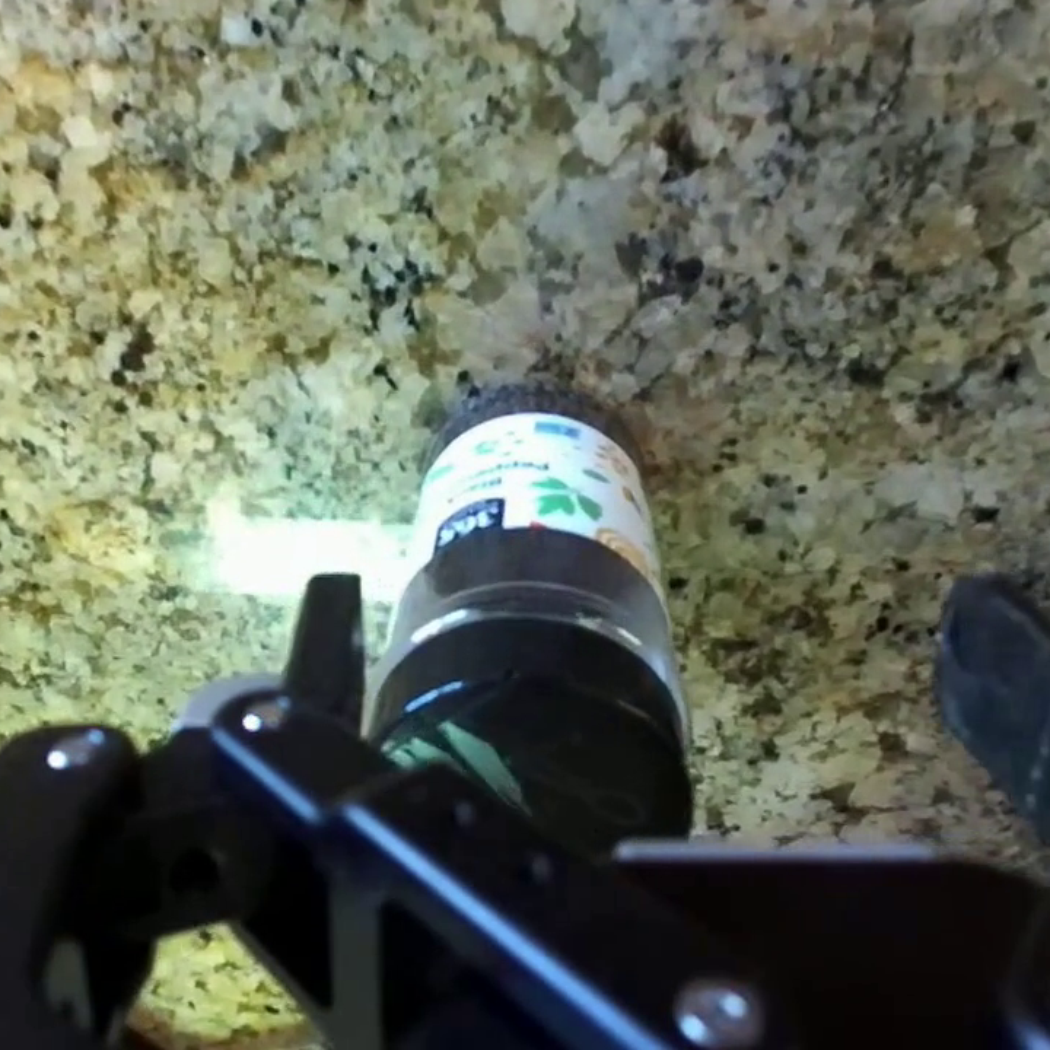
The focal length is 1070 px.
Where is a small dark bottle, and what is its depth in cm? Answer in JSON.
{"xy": [525, 690], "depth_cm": 19.2}
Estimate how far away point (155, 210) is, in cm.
30.6
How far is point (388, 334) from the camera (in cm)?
31.9
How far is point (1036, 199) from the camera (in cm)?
28.6
